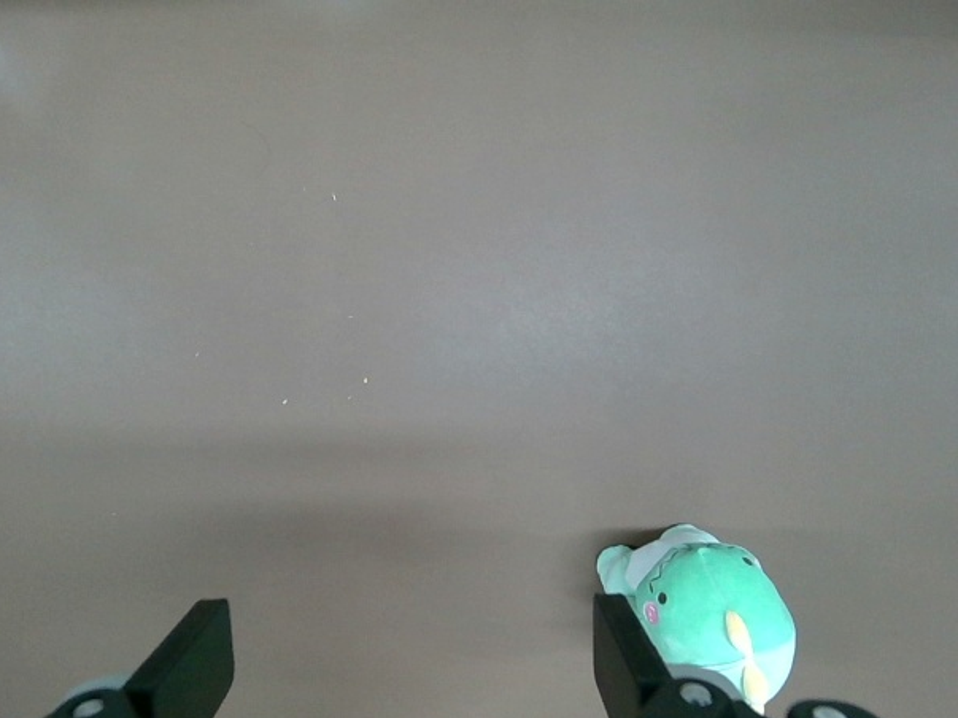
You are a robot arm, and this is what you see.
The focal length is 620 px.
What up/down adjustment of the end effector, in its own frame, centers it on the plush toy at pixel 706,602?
118 millimetres down
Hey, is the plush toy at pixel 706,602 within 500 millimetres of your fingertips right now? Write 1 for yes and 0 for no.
1
